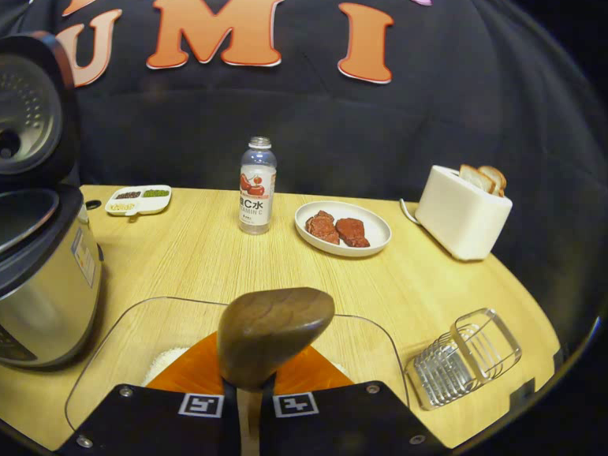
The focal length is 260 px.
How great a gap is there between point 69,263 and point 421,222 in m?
0.670

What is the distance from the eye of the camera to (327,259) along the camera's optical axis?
1.434 feet

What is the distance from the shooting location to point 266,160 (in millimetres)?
415

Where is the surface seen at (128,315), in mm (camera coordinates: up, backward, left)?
(-132, -244, 210)

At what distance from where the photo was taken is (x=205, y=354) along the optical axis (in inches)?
3.83

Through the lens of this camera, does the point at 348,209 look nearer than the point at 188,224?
No

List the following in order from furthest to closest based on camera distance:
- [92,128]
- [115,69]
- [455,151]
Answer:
[455,151], [92,128], [115,69]

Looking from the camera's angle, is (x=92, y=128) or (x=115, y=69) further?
(x=92, y=128)

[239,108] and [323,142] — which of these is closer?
[239,108]

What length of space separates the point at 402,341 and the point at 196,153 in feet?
2.264

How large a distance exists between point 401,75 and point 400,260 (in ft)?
1.909

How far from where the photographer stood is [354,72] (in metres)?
0.562

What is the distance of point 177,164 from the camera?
64.9 centimetres

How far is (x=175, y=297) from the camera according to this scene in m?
0.299

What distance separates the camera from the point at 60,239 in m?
0.139

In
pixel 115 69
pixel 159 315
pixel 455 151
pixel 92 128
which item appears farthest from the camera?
pixel 455 151

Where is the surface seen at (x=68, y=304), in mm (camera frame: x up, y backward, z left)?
(-83, -140, 200)

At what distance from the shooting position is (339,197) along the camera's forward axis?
716mm

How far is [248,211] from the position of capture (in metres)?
0.453

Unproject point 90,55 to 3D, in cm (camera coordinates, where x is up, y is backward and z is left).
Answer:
(58.2, -36.0, 57.8)

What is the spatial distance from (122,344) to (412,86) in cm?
91.0

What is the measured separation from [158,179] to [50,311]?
25.83 inches

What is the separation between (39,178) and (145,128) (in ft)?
1.585
